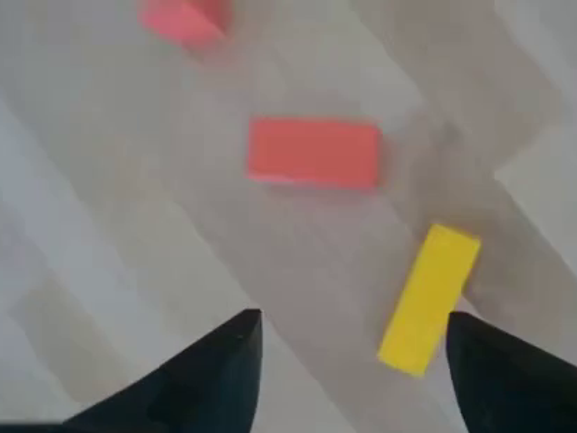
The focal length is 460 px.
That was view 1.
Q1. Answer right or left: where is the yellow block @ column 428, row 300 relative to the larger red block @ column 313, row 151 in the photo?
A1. Right

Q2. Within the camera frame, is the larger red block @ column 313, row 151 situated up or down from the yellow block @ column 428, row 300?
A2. Up

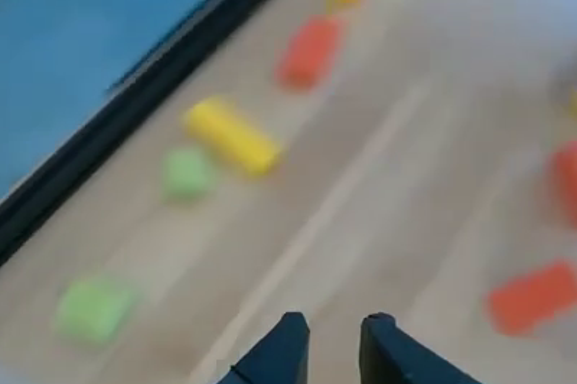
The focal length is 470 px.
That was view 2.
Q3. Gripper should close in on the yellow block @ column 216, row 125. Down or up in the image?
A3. Up

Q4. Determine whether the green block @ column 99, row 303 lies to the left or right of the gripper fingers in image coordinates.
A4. Left

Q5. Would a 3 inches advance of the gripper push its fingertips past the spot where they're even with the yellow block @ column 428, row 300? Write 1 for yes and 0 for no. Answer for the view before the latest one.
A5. 0

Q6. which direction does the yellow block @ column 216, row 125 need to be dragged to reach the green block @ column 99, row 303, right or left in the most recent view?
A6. Left

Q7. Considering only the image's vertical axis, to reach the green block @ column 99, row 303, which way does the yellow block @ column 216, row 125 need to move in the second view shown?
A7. Down

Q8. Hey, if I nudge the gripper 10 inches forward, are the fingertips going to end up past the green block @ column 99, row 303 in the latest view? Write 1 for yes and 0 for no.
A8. 1

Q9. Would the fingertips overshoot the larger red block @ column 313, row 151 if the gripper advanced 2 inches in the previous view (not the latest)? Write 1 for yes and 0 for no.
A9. 0

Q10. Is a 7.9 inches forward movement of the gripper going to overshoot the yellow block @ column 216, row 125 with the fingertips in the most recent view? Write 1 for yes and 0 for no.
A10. 0

